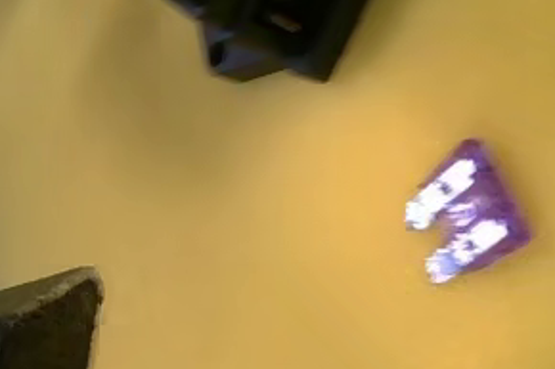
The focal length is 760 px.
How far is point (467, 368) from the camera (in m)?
0.115
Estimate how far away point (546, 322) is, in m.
0.108
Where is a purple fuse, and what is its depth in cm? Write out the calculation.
Location: (466, 211)
Edges: (438, 171), (485, 265)
Size in pixels = √((485 − 438)² + (265 − 171)²) = 105 px
Physical size ≈ 1.7 cm
Distance from the camera = focal length × physical size / size in pixels = 760 × 1.7 / 105 = 12.3 cm
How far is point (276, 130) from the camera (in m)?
0.152
